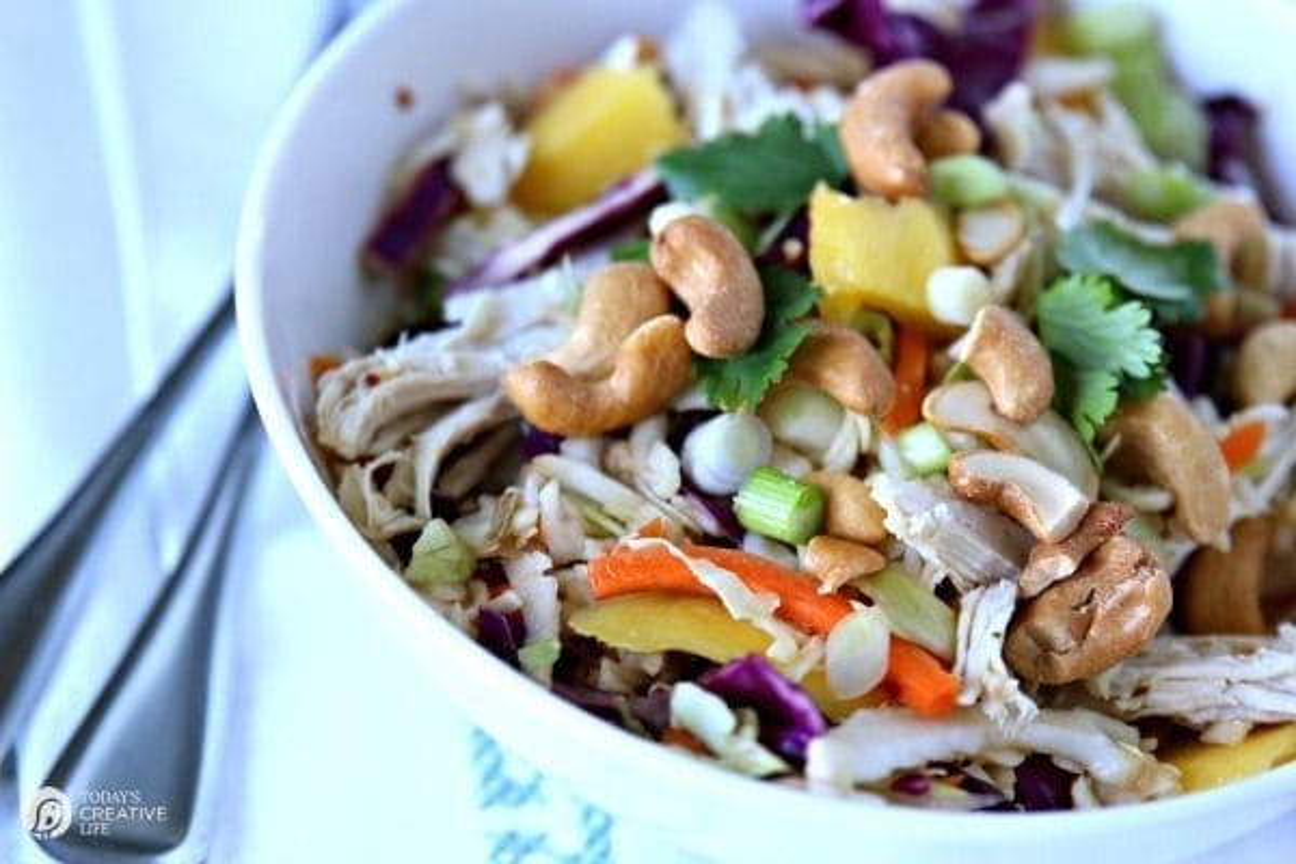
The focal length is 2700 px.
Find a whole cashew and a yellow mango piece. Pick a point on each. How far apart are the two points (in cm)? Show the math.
Whole cashew: pixel (612, 394), depth ≈ 38.2 cm
Yellow mango piece: pixel (696, 638), depth ≈ 35.9 cm
Difference in the image plane ≈ 3.5 cm
Depth difference = 38.2 − 35.9 = 2.3 cm
Total distance = √(difference in the image plane² + depth difference²) = √(3.5² + 2.3²) = 4.2 cm
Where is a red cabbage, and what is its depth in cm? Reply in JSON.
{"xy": [564, 234], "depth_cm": 43.3}
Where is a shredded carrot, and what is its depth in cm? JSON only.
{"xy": [733, 560], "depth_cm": 36.8}
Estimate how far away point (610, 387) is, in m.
0.38
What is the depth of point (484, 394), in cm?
40.3
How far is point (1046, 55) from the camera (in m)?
0.48
